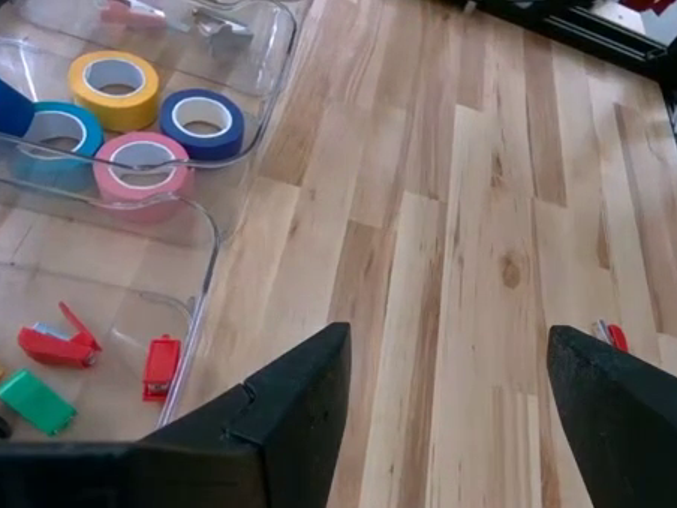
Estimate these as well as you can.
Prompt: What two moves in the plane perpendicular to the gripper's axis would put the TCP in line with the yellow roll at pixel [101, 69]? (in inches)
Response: Go 9.9in to the left and 3.0in up.

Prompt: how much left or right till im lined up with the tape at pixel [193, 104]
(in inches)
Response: Maybe 7.2in to the left.

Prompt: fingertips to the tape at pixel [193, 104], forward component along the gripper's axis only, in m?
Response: Roughly 0.311m ahead of the tips.

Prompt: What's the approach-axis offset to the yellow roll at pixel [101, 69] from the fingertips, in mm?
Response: 308mm ahead.

